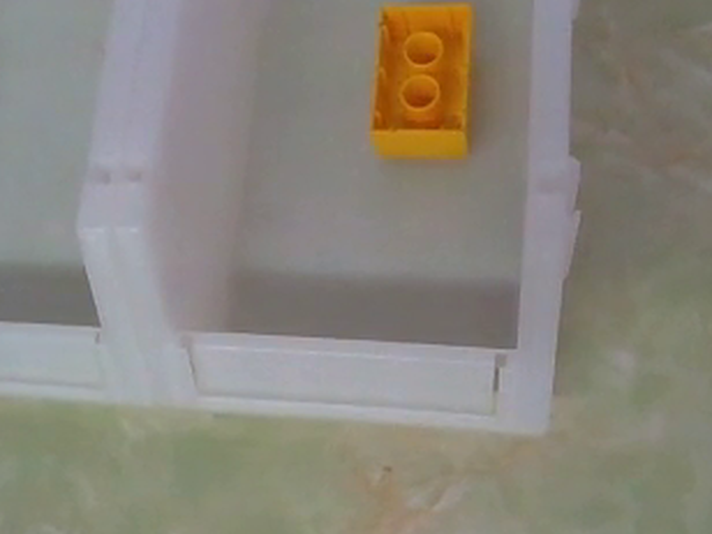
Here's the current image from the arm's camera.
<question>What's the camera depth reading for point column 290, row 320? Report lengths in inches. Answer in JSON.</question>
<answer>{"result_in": 12.2}</answer>
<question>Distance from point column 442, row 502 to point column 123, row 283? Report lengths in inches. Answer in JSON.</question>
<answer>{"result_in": 4.7}</answer>
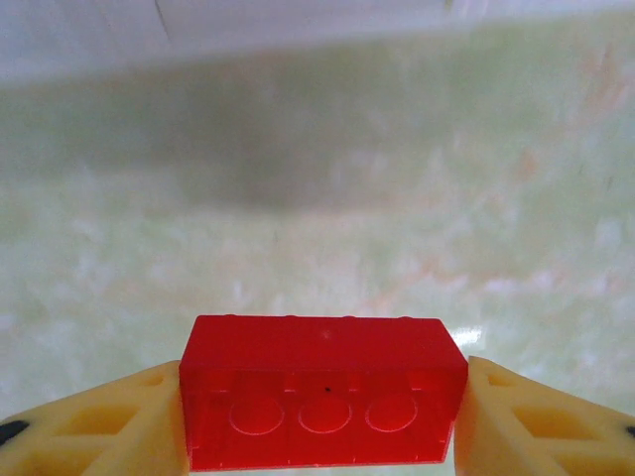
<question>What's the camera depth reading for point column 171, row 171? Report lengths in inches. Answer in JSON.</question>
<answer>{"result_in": 6.4}</answer>
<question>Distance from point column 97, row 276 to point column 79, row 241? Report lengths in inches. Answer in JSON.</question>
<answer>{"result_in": 0.7}</answer>
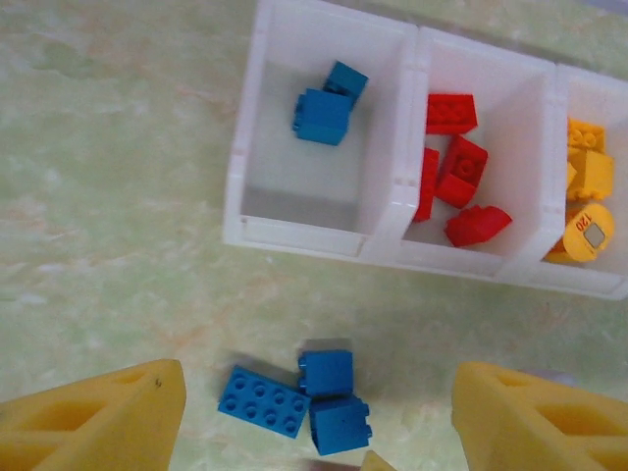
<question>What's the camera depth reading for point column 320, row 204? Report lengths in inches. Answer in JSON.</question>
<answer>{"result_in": 13.3}</answer>
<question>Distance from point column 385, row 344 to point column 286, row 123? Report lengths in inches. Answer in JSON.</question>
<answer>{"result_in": 8.4}</answer>
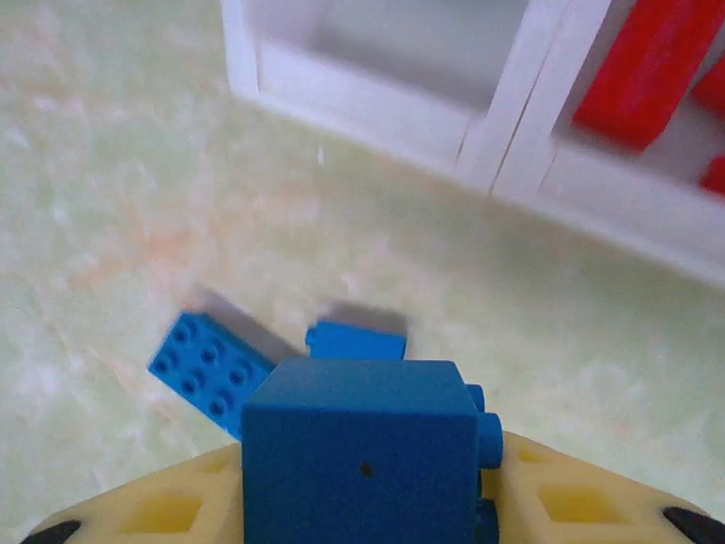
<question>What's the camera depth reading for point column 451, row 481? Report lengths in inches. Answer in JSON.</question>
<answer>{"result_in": 2.9}</answer>
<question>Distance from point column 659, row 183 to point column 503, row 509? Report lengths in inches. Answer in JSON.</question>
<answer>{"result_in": 5.4}</answer>
